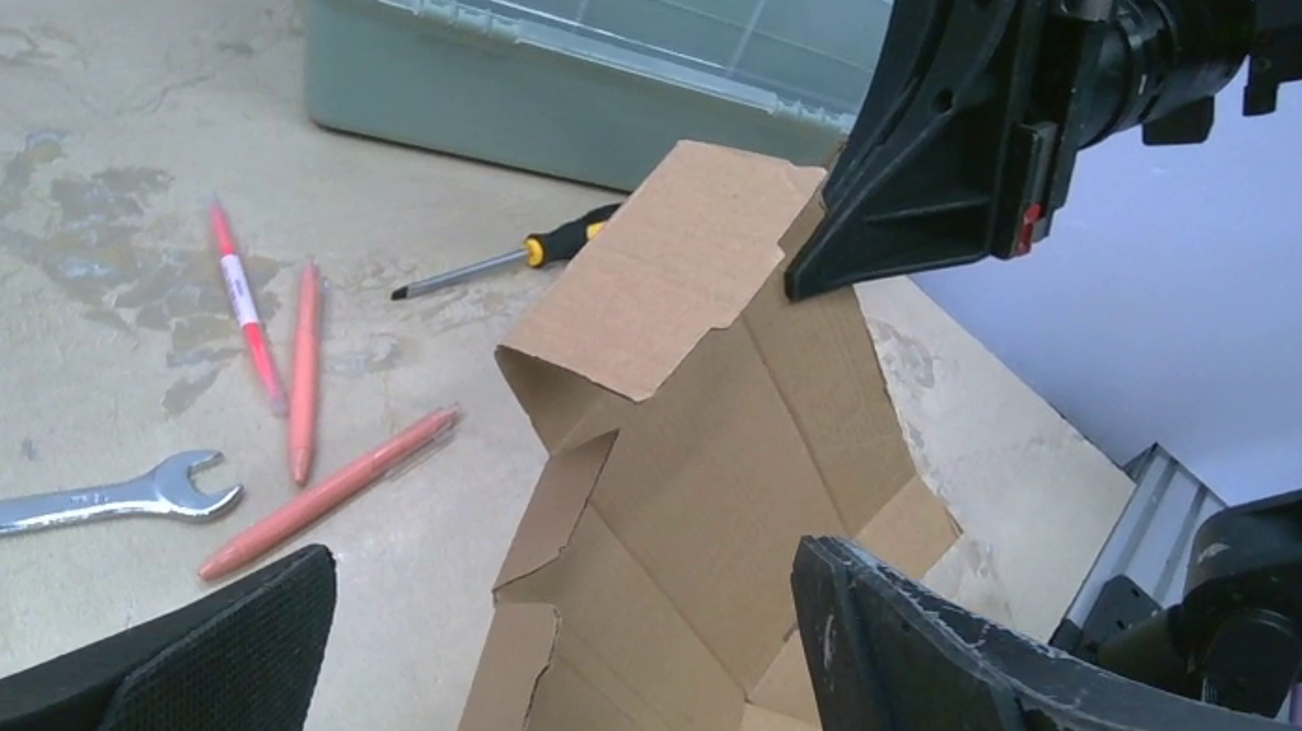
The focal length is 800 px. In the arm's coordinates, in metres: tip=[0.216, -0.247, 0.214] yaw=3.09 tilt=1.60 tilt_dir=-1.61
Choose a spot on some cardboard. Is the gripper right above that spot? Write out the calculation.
Cardboard: pixel (696, 386)
Going straight down, the gripper lands at: (481, 713)
Gap right in the picture: about 0.059 m
Gap up in the picture: about 0.119 m
Picture right, in the arm's axes = (cos(yaw), sin(yaw)) = (cos(3.09), sin(3.09)) = (-0.999, 0.052)
Picture up, in the arm's axes = (-sin(yaw), cos(yaw)) = (-0.052, -0.999)
Move = gap right * picture right + gap up * picture up = 0.059 * (-0.999, 0.052) + 0.119 * (-0.052, -0.999) = (-0.065, -0.116) m
Target = tip + move = (0.216, -0.247) + (-0.065, -0.116) = (0.151, -0.363) m
Length of the move = sqrt((-0.065)^2 + (-0.116)^2) = 0.133 m
Lined up (within 0.02 m)? 0.133 >= 0.02, so no
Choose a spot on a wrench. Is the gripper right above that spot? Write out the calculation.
Wrench: pixel (159, 493)
Going straight down, the gripper lands at: (481, 713)
Gap right in the picture: about -0.122 m
Gap up in the picture: about 0.120 m
Picture right, in the arm's axes = (cos(yaw), sin(yaw)) = (cos(3.09), sin(3.09)) = (-0.999, 0.052)
Picture up, in the arm's axes = (-sin(yaw), cos(yaw)) = (-0.052, -0.999)
Move = gap right * picture right + gap up * picture up = -0.122 * (-0.999, 0.052) + 0.120 * (-0.052, -0.999) = (0.116, -0.126) m
Target = tip + move = (0.216, -0.247) + (0.116, -0.126) = (0.332, -0.373) m
Length of the move = sqrt(0.116^2 + (-0.126)^2) = 0.171 m
Lined up (within 0.02 m)? 0.171 >= 0.02, so no
